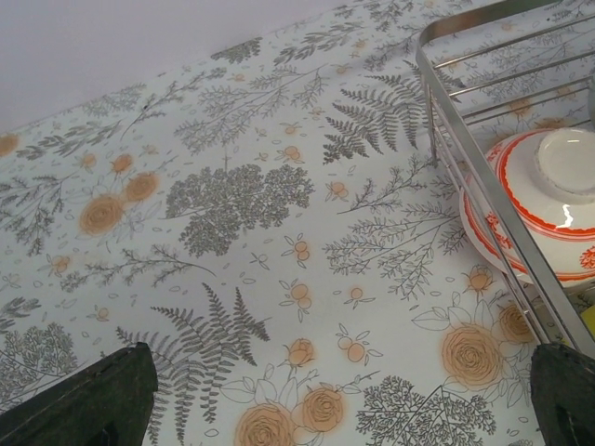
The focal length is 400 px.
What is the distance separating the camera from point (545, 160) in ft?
0.733

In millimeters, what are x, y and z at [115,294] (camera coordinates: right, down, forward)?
(-144, 57, 333)

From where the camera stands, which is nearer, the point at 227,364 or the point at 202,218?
the point at 227,364

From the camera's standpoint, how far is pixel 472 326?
10.55 inches

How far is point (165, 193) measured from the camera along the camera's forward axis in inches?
14.60

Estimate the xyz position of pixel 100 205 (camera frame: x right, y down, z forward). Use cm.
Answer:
(-17.6, -1.6, 37.8)

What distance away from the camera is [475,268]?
0.938 ft

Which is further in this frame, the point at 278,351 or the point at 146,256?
the point at 146,256

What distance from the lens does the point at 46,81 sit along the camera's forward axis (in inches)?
16.50

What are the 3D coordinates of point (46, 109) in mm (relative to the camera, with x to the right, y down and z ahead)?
(-261, -119, 442)

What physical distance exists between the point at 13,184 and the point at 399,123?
14.71 inches

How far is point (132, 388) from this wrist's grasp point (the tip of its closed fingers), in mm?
46

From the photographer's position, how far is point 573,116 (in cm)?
33.0

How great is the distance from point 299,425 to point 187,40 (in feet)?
1.252

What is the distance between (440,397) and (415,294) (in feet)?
0.230

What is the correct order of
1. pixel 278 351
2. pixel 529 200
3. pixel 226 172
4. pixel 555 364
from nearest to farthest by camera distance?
pixel 555 364
pixel 529 200
pixel 278 351
pixel 226 172

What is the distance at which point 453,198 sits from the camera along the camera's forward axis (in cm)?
31.6

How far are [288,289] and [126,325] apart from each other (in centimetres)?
12.7

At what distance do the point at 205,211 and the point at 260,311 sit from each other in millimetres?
105

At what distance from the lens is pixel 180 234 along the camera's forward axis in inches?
13.70

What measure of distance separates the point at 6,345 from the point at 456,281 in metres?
0.348

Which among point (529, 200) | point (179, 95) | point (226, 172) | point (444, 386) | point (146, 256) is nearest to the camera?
point (529, 200)

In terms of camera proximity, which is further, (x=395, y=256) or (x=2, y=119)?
(x=2, y=119)

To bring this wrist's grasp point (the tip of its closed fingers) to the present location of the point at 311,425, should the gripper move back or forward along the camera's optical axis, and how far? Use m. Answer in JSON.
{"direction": "forward", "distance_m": 0.166}

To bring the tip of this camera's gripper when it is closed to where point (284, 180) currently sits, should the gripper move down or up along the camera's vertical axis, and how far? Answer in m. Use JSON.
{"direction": "up", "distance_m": 0.071}

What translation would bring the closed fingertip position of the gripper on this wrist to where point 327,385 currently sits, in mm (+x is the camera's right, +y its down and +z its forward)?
(10, 75, 175)

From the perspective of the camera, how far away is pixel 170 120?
0.414 metres
